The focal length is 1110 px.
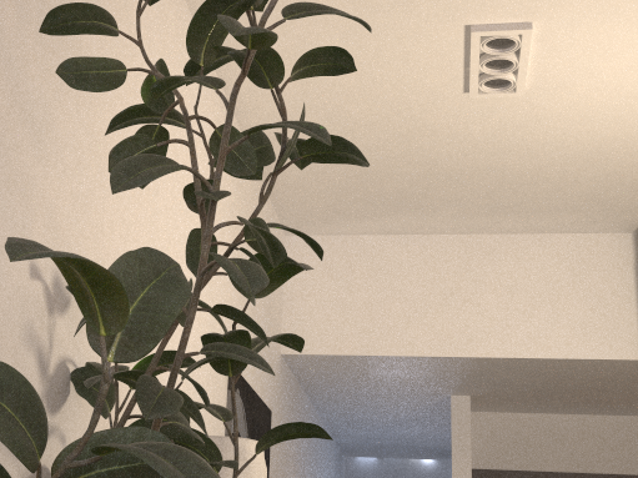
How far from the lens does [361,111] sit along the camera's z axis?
18.6 ft

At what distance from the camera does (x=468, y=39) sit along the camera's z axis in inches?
195

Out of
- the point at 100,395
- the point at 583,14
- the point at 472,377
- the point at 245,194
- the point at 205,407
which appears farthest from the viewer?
the point at 472,377

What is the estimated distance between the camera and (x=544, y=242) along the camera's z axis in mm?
7328

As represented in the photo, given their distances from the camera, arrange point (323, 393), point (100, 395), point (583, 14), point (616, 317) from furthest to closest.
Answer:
point (323, 393) → point (616, 317) → point (583, 14) → point (100, 395)

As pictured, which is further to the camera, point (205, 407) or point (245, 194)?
point (245, 194)

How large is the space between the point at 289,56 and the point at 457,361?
9.43ft

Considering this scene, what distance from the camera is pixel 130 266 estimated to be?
1655mm

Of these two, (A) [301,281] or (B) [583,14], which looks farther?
(A) [301,281]

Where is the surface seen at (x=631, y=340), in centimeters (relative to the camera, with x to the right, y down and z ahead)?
(190, 62, 707)

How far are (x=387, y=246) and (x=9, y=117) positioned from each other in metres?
4.88

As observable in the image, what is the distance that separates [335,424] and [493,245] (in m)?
3.07

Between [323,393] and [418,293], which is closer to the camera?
[418,293]

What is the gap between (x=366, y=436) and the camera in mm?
10303

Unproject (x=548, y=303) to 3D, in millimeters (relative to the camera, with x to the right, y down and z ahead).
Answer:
(1437, 407, 7195)

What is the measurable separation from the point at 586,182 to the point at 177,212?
2901 mm

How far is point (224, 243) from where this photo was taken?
2.49m

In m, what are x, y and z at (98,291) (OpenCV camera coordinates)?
(-0.30, 0.07, 1.48)

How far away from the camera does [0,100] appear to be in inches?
105

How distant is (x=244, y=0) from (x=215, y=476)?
56.5 inches

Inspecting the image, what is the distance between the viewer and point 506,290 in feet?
23.8

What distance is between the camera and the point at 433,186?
6.62 m

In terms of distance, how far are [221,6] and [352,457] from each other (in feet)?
31.0
